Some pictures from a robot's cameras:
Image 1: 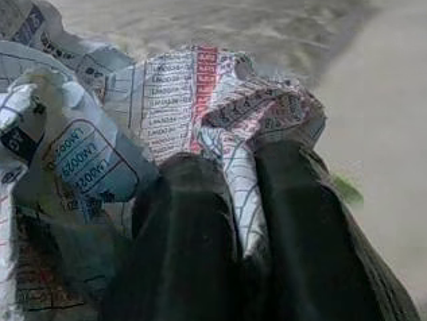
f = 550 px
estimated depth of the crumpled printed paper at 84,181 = 8.5 cm.
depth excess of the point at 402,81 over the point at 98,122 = 20.5 cm.
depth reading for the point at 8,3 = 11.2 cm.
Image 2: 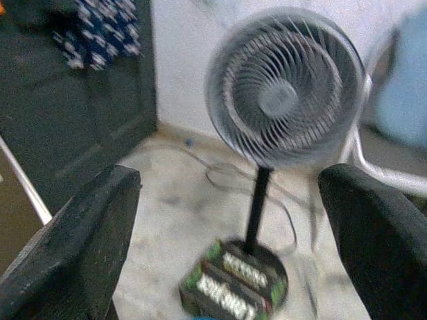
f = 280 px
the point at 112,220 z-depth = 7.4 cm.
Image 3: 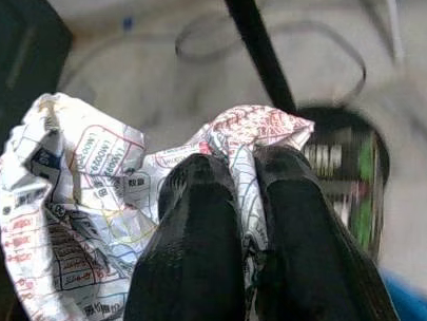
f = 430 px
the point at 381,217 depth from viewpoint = 68.5 cm.
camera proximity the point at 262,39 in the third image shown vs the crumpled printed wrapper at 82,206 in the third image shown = The crumpled printed wrapper at 82,206 in the third image shown.
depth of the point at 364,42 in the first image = 36.0 cm.
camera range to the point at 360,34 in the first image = 37.7 cm.
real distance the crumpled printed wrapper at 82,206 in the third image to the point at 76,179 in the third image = 0.6 cm.
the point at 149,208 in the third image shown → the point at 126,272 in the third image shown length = 1.4 cm.
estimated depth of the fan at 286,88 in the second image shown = 45.3 cm.
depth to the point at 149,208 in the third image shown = 9.3 cm.
